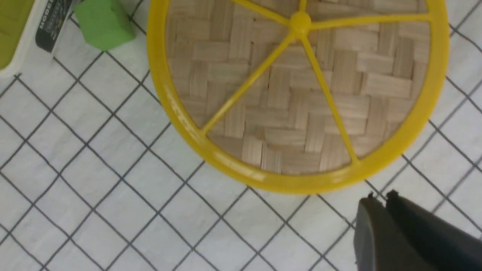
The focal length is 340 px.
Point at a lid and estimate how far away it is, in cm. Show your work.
Position in the image: (298, 86)
Endpoints: (159, 97), (438, 97)
Size in pixels = 438 - 159 = 279 px
Actual size ≈ 20.9 cm
Distance from the camera = focal length · actual size / size in pixels = 340 · 20.9 / 279 = 25.5 cm
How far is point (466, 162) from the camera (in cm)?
32.2
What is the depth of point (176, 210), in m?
0.34
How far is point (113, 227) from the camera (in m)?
0.34
